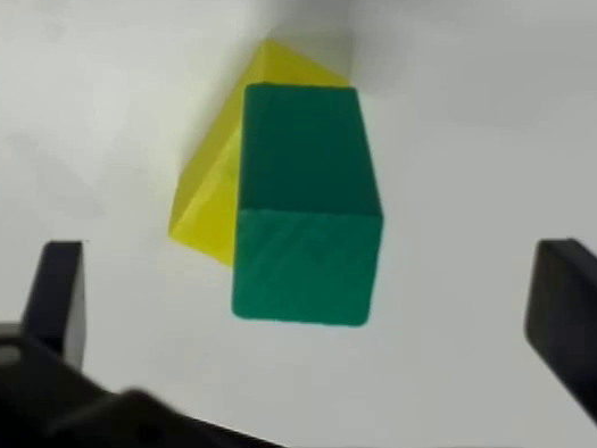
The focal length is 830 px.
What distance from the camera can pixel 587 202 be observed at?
28.0cm

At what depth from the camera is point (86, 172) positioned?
267 millimetres

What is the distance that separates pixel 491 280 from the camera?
0.296 meters

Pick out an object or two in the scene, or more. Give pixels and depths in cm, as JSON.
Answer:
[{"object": "green block", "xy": [307, 201], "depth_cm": 17.5}, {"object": "yellow block", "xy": [210, 190], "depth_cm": 23.8}]

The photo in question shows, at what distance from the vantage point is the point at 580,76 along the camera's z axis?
25.4 cm

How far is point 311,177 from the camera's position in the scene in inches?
7.18

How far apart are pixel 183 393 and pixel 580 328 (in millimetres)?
199

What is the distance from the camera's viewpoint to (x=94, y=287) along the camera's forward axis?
0.966 feet

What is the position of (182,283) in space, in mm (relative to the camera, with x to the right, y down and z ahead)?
(-41, 21, 295)

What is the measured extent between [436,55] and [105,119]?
0.333 feet

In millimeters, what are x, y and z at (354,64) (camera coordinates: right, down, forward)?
(16, -47, 249)

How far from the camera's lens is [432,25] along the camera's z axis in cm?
24.3

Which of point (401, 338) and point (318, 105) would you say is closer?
point (318, 105)

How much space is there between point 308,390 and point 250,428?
3.0cm

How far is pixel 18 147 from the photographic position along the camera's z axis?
26.1cm

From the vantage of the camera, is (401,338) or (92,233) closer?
(92,233)

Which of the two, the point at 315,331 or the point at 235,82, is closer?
the point at 235,82

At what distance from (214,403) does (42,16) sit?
0.164 meters
